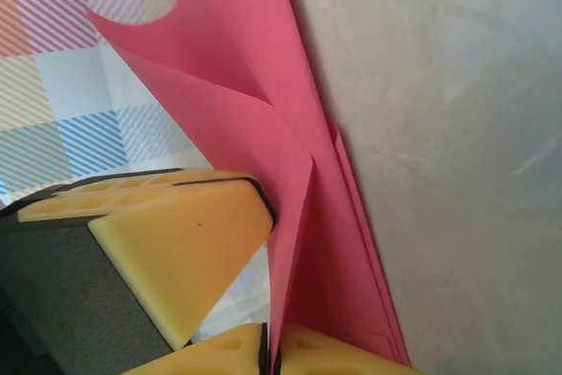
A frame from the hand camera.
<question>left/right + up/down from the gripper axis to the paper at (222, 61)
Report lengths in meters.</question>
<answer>Aligning the claw with the paper at (222, 61) in the tool frame takes 0.013 meters left and 0.060 meters up.</answer>
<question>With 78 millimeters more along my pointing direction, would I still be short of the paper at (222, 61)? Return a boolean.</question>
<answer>False</answer>
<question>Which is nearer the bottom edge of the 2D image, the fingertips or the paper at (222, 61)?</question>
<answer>The fingertips are nearer the bottom of the 2D image than the paper at (222, 61).</answer>
